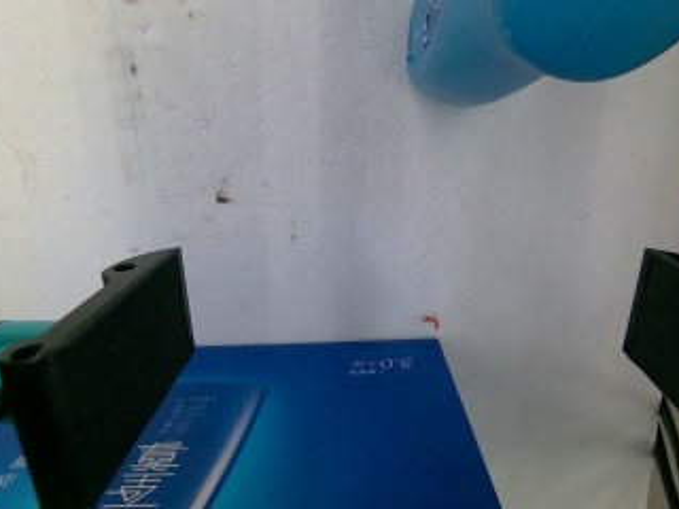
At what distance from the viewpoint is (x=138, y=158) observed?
0.243 meters

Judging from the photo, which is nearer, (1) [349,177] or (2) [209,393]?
(2) [209,393]

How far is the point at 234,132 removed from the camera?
23.9 cm

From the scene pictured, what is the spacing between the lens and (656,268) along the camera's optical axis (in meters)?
0.087

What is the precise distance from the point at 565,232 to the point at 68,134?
0.881 feet

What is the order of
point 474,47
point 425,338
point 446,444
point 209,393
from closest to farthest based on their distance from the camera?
point 474,47
point 446,444
point 209,393
point 425,338

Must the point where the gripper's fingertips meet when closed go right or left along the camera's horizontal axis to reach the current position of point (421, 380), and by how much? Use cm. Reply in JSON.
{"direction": "right", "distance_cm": 2.3}

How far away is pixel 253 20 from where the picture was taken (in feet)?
0.740

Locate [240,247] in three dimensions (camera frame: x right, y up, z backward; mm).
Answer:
(-53, 4, -254)

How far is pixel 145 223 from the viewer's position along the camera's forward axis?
252 mm

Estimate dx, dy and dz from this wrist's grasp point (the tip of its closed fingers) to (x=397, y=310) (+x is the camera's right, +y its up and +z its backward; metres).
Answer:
(0.017, -0.026, -0.149)

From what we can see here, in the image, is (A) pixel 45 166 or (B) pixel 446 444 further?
(A) pixel 45 166

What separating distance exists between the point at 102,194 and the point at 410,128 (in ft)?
0.543

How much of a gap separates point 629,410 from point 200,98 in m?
0.308

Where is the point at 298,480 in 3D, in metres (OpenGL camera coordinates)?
(-0.015, -0.081, -0.164)

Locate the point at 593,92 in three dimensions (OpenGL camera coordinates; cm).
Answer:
(13.2, 8.4, -23.0)

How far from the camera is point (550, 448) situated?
28.1 cm

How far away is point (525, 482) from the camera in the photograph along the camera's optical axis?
0.287 m

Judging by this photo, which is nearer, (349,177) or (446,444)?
(446,444)

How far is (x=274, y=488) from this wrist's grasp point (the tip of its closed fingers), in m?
0.098

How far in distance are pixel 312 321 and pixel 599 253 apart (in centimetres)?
16.7

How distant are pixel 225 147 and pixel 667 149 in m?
0.235

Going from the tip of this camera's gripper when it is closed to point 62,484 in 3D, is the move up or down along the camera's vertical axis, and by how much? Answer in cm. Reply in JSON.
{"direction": "down", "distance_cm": 2.5}

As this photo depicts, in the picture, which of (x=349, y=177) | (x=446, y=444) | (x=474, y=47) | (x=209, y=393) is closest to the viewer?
(x=474, y=47)

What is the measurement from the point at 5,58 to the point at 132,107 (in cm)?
6.3

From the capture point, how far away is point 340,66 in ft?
0.753

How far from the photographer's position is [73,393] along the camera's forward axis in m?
0.064
